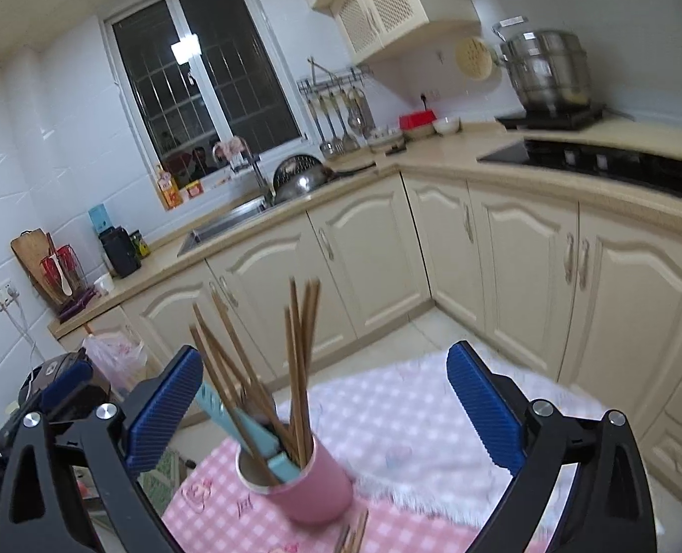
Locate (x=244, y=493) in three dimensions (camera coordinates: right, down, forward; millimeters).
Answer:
(-115, 273, 299)

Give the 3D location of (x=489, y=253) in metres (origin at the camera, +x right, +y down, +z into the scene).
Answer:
(0.493, -0.071, 0.935)

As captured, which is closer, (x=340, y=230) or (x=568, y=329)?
(x=568, y=329)

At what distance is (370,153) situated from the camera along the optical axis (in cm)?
162.7

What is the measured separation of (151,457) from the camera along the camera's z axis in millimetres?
64

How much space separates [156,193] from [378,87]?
56.39 inches

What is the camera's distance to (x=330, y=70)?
1470 millimetres

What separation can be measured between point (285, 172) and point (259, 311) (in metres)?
0.65

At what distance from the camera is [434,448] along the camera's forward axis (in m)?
0.29

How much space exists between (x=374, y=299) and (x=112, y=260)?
4.139 feet

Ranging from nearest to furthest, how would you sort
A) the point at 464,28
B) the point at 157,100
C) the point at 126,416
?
1. the point at 126,416
2. the point at 464,28
3. the point at 157,100

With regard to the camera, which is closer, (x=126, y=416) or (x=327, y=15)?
(x=126, y=416)

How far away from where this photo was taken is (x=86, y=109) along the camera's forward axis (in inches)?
40.89

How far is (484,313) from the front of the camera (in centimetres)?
112.3

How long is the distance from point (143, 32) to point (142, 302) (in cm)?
157.2

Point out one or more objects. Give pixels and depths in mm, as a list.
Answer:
- plastic bag (117, 356): 961 mm

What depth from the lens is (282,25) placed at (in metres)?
1.28

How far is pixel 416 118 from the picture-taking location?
1528mm
